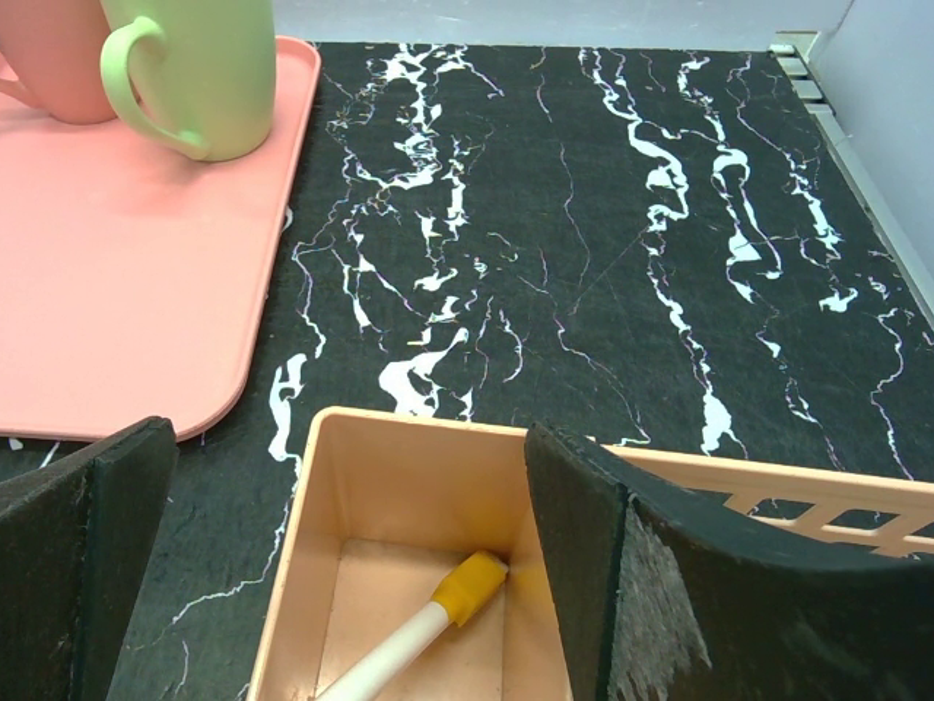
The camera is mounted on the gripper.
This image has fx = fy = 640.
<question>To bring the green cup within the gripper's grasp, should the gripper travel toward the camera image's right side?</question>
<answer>no</answer>
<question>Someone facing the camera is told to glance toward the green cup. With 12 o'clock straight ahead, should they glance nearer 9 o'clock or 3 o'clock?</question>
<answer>3 o'clock</answer>
